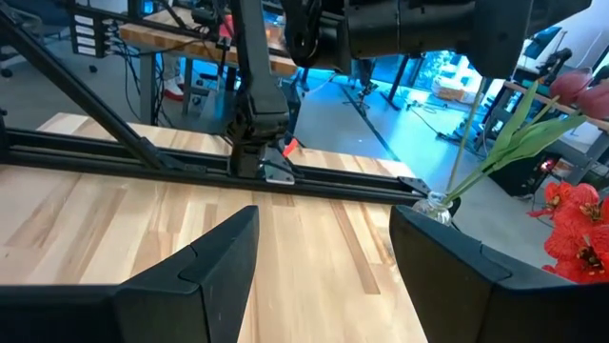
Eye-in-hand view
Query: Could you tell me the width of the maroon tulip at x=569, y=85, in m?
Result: I'd put it at 0.04 m.
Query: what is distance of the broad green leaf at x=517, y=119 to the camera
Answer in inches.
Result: Looks like 15 in.
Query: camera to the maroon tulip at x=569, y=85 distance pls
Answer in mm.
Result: Approximately 354 mm.
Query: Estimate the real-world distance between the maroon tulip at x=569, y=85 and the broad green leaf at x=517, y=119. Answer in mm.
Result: ~63 mm
